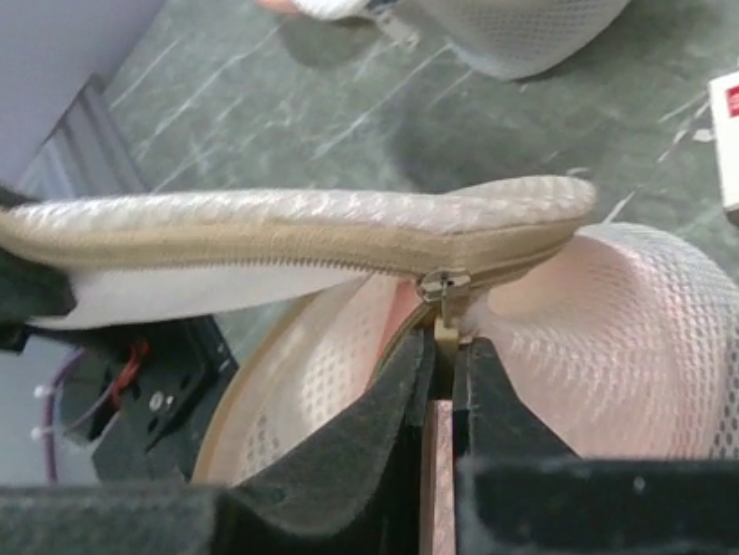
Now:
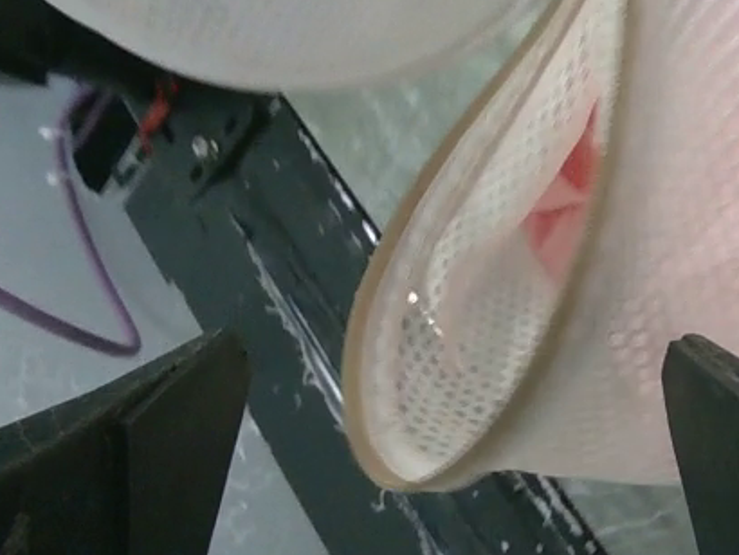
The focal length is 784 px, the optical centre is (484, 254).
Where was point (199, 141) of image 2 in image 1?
[157, 397]
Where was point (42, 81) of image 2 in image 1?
[29, 346]
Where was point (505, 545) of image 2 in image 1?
out of view
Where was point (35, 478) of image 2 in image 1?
on the gripper
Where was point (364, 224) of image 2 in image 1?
hidden
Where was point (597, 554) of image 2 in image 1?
out of view
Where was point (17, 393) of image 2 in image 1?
out of view
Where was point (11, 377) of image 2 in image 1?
out of view
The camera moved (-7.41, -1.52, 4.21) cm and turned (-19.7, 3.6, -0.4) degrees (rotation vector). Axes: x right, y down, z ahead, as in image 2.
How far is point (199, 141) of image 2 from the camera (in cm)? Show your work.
Same point in image 1: (157, 397)
Lens distortion: small
Without the rotation = (157, 397) rotated by (19.7, -3.6, 0.4) degrees = (98, 122)
Disparity in x = 98 - 199 = -101 px
Pixels from centre = 98 - 484 = -386 px
Depth = (focal length · move right - pixels from centre · move ahead) / disparity = (784 · (-7.41) - (-386) · 4.21) / (-101) = (-5809.44 - (-1625.06)) / (-101) = -4184.38 / (-101) = 41.4 cm
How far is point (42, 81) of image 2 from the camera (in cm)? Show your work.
Same point in image 1: (29, 346)
Lens distortion: small
Without the rotation = (29, 346) rotated by (19.7, -3.6, 0.4) degrees = (-50, 67)
Disparity in x = -50 - 42 = -92 px
Pixels from centre = -50 - 484 = -534 px
Depth = (focal length · move right - pixels from centre · move ahead) / disparity = (784 · (-7.41) - (-534) · 4.21) / (-92) = (-5809.44 - (-2248.14)) / (-92) = -3561.3 / (-92) = 38.7 cm
